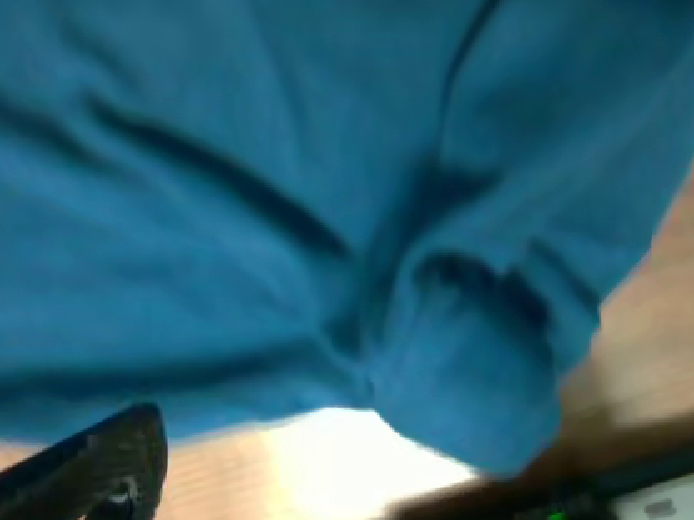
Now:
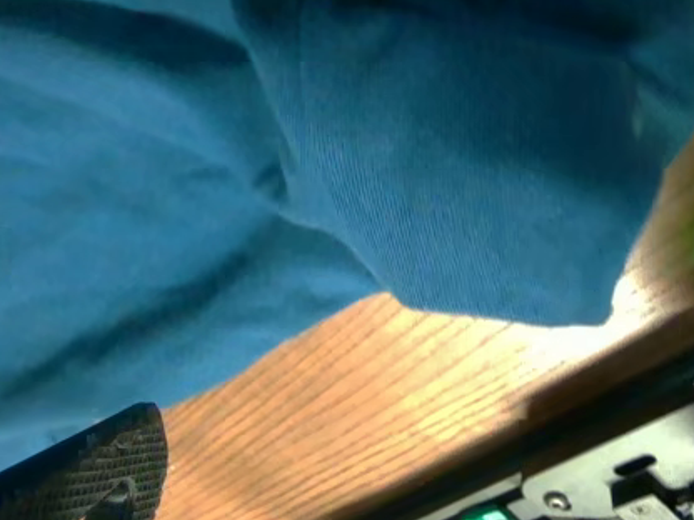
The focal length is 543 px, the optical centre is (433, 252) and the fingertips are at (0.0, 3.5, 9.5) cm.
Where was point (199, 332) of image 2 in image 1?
[197, 399]
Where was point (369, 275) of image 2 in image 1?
[353, 397]
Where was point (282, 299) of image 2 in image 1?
[279, 395]
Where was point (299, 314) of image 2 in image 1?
[284, 408]
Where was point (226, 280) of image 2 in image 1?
[238, 371]
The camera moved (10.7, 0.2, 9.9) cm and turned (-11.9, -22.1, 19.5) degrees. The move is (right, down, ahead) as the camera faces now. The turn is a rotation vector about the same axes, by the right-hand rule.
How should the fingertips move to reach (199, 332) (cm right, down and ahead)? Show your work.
Match in image 1: (197, 399)
Lens distortion: small
With the camera's turn undone = (197, 399) rotated by (11.9, 22.1, -19.5) degrees = (458, 306)
Shift in x = 458 - 199 = 259 px
Pixels from centre = 458 - 433 = 25 px
Depth = (focal length × move right - pixels from centre × move ahead) / shift = (543 × 10.7 - 25 × 9.9) / 259 = (5810.1 - 247.5) / 259 = 5562.6 / 259 = 21.5 cm
Right of the camera = (x - centre x) × depth / focal length = (199 - 433) × 21.5 / 543 = -9.3 cm
Down from the camera = (y - centre y) × depth / focal length = (332 - 252) × 21.5 / 543 = 3.2 cm
Offset = (right, down, depth) - fingertips = (-9.3, 3.2, 21.5) - (0.0, 3.5, 9.5) = (-9.3, -0.3, 12.0) cm
Between the fingers? no
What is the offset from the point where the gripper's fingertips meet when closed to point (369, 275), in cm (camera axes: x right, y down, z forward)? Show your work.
Match in image 1: (353, 397)
Lens distortion: small
With the camera's turn undone = (353, 397) rotated by (11.9, 22.1, -19.5) degrees = (596, 267)
Shift in x = 596 - 369 = 227 px
Pixels from centre = 596 - 433 = 163 px
Depth = (focal length × move right - pixels from centre × move ahead) / shift = (543 × 10.7 - 163 × 9.9) / 227 = (5810.1 - 1613.7) / 227 = 4196.4 / 227 = 18.5 cm
Right of the camera = (x - centre x) × depth / focal length = (369 - 433) × 18.5 / 543 = -2.2 cm
Down from the camera = (y - centre y) × depth / focal length = (275 - 252) × 18.5 / 543 = 0.8 cm
Offset = (right, down, depth) - fingertips = (-2.2, 0.8, 18.5) - (0.0, 3.5, 9.5) = (-2.2, -2.7, 9.0) cm
Between the fingers? no
